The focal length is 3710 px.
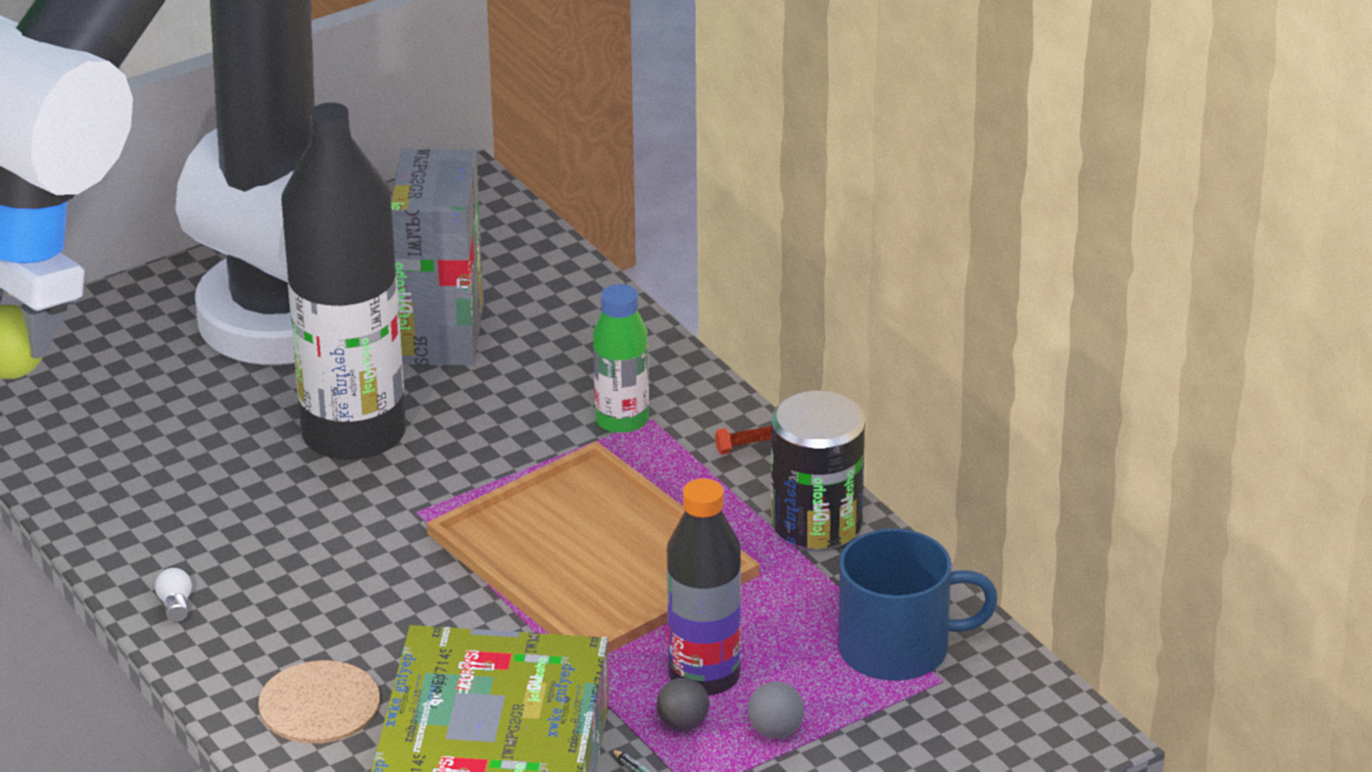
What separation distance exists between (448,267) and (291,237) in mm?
196

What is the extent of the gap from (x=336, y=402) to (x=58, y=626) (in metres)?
0.568

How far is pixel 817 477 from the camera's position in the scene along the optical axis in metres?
2.928

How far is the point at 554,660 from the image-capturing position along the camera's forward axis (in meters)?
2.768

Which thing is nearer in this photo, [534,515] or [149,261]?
[534,515]

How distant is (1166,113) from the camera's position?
2946 millimetres

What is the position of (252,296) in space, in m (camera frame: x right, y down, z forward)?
(-0.372, -0.077, 3.188)

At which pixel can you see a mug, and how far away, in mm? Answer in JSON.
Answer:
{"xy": [901, 603], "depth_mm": 2799}

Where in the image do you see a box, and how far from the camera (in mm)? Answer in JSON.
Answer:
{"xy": [438, 256], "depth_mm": 3124}

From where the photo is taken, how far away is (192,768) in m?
3.668

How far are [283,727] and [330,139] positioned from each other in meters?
0.471

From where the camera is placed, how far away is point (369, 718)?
9.223 feet

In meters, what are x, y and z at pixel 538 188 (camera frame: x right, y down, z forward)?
(-0.171, -0.229, 4.298)

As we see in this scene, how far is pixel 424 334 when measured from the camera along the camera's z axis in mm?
3172

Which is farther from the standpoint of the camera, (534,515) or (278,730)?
(534,515)

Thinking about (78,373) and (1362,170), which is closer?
(1362,170)

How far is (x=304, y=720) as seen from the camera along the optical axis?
280.9 cm

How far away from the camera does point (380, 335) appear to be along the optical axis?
302.4 centimetres

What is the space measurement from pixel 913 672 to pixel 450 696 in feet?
1.194
